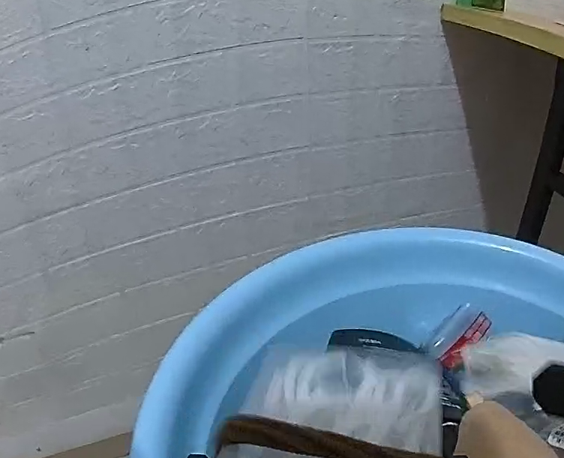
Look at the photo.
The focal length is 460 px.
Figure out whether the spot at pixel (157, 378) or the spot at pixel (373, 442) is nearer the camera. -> The spot at pixel (373, 442)
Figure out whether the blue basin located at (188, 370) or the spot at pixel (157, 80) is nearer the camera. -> The blue basin located at (188, 370)
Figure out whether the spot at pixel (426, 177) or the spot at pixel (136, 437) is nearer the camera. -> The spot at pixel (136, 437)
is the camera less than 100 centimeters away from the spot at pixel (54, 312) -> Yep
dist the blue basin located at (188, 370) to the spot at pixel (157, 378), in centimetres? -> 1.4 centimeters
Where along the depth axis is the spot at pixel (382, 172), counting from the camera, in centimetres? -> 68.7 centimeters
